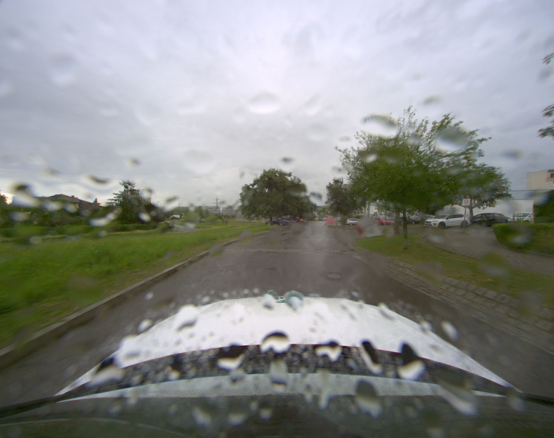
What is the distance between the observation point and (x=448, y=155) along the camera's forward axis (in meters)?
6.60

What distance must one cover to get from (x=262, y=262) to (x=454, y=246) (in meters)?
9.42

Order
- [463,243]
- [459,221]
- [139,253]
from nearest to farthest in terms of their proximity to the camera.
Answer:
[139,253]
[463,243]
[459,221]

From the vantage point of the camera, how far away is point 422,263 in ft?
19.6

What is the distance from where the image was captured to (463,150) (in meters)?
6.36

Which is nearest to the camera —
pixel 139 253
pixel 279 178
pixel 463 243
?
pixel 139 253

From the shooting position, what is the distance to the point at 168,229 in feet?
183

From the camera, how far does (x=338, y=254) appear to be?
29.9 ft

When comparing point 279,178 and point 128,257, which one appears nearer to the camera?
point 128,257

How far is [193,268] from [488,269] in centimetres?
780

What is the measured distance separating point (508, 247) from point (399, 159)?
7529 millimetres

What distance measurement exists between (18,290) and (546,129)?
9.09m

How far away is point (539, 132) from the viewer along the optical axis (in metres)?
3.23

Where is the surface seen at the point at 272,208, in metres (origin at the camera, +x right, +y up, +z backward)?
(-1.23, 1.28, -29.07)

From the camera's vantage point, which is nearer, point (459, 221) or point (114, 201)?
point (459, 221)

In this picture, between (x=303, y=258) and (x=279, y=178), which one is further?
(x=279, y=178)

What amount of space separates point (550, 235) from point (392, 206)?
528cm

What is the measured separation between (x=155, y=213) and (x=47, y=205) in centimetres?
2167

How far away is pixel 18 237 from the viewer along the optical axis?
40458 mm

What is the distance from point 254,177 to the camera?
99.2ft

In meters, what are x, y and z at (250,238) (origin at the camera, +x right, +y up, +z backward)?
(-2.30, -1.50, -15.54)

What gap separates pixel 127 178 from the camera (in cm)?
5583

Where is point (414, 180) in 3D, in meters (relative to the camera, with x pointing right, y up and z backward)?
(4.35, 1.20, -6.75)
